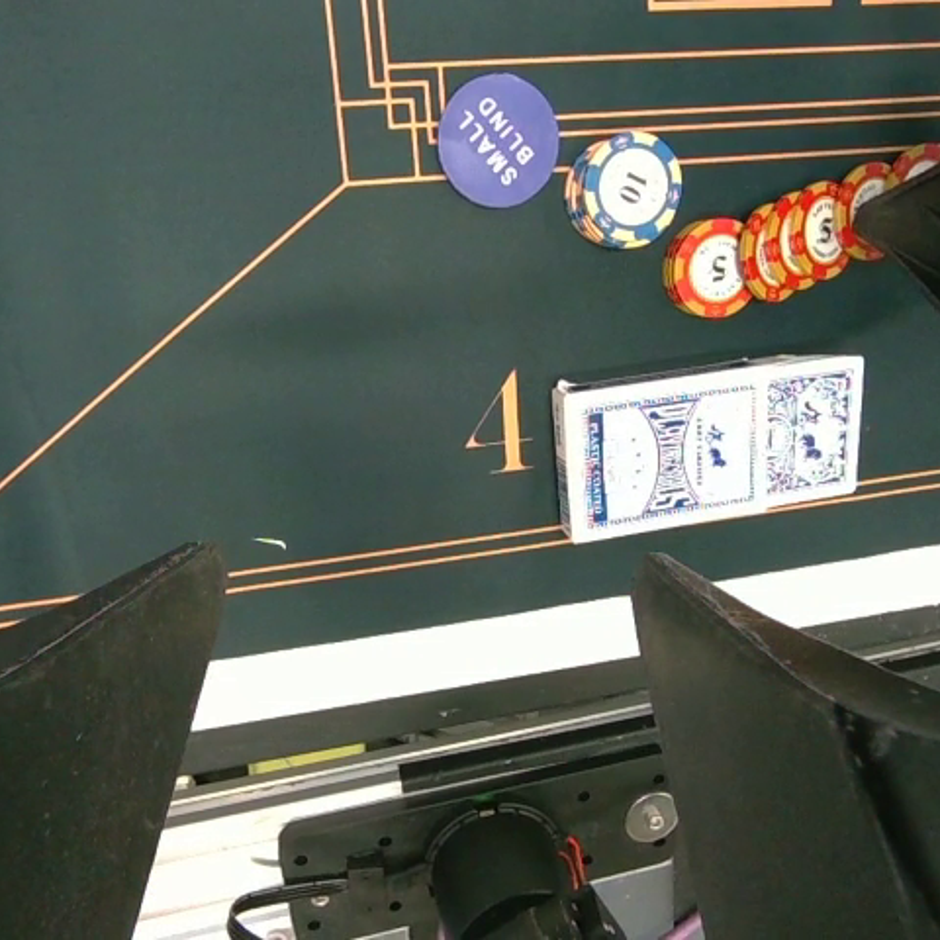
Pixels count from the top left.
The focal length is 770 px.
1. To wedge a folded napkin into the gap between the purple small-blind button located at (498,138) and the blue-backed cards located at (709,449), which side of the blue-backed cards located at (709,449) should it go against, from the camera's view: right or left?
left
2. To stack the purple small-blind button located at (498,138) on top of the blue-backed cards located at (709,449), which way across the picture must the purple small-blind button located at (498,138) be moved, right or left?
right
